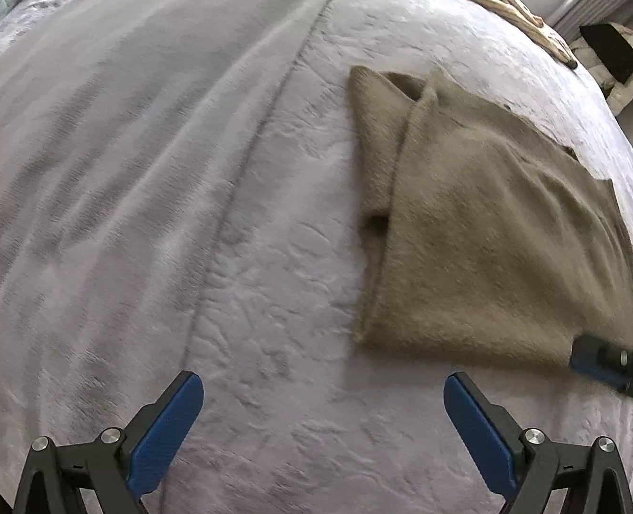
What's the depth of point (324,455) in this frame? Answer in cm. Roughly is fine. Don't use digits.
Thirteen centimetres

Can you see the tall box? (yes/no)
No

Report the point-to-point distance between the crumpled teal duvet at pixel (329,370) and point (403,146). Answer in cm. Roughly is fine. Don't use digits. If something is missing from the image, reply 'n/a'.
n/a

